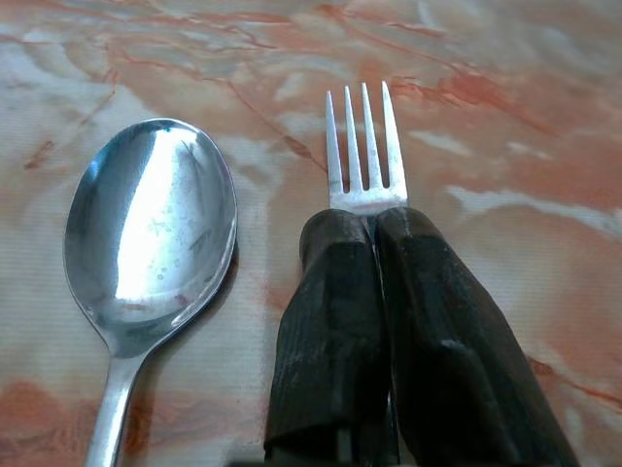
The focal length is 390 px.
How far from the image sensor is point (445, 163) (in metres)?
0.12

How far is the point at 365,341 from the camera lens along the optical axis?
0.06 metres

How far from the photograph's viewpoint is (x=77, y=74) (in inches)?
5.27

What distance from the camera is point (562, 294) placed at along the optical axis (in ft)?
0.32

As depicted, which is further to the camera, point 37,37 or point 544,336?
point 37,37

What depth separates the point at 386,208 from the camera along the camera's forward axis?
0.12 metres

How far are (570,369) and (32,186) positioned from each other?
14.2 cm

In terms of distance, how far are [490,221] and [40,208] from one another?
0.12m

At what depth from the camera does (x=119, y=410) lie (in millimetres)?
75

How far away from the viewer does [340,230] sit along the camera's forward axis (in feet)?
0.31

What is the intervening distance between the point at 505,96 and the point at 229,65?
10.5 centimetres

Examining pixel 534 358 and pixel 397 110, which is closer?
pixel 534 358

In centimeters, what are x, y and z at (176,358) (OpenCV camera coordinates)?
(-2.9, 2.9, 8.7)

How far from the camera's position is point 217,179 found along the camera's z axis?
0.12m

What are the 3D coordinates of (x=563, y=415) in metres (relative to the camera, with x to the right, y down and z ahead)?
(0.056, 0.039, 0.081)

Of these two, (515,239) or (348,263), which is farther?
(515,239)

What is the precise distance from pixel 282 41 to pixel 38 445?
0.486 feet

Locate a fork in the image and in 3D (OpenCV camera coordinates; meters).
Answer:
(367, 198), at (0.020, -0.010, 0.121)
